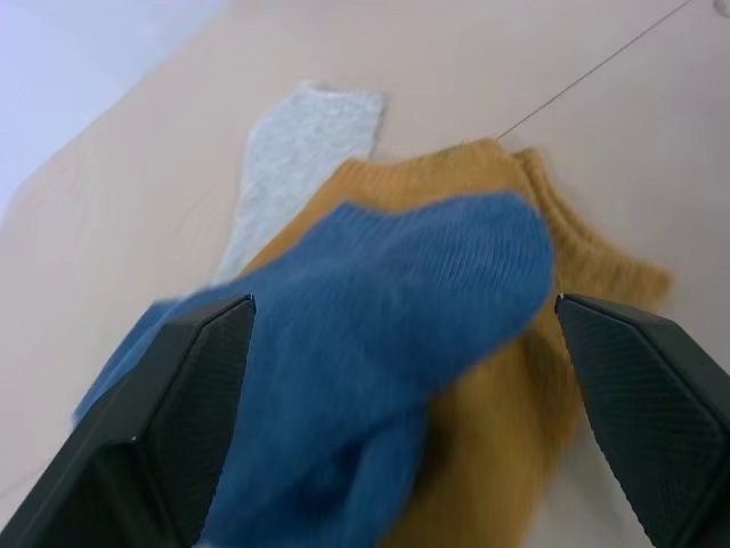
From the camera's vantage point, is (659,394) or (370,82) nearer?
(659,394)

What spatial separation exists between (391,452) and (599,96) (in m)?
0.146

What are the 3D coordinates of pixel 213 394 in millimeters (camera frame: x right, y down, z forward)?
(-26, 20, 76)

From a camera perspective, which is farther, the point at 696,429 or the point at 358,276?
the point at 358,276

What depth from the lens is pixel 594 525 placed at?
10.2 cm

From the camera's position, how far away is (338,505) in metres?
0.112

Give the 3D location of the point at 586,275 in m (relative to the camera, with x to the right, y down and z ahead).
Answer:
(0.062, 0.000, 0.125)

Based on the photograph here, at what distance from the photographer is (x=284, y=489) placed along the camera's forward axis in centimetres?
11.7

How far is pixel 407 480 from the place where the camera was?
4.48 inches

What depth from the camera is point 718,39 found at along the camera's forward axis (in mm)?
150

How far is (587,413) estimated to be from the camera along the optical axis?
91 mm

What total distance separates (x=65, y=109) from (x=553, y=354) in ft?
2.029

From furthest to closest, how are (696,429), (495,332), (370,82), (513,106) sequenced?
(370,82), (513,106), (495,332), (696,429)

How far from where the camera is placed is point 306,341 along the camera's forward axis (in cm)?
12.8

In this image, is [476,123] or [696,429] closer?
[696,429]

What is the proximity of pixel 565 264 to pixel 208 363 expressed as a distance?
10.1 cm

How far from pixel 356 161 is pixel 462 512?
137 millimetres

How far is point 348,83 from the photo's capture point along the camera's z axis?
9.98 inches

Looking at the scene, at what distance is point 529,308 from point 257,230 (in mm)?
146

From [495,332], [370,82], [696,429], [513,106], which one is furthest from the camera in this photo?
[370,82]

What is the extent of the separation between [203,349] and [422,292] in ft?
0.210

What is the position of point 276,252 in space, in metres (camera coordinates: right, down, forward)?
(-0.037, -0.010, 0.190)

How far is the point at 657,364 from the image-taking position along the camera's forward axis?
0.224 ft
